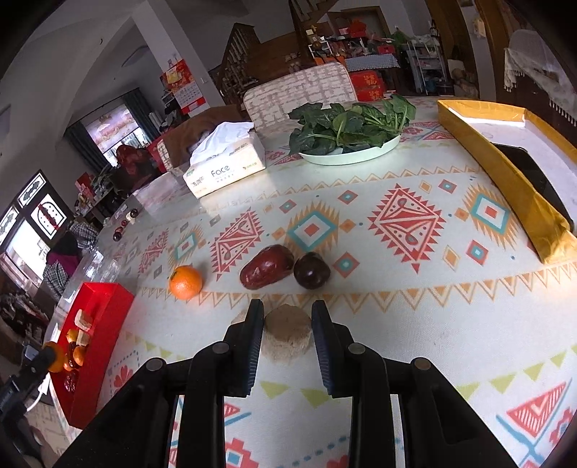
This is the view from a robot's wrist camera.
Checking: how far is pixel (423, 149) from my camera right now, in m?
0.237 metres
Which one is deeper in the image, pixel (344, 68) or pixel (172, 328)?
Pixel (344, 68)
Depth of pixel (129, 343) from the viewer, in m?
0.209 metres
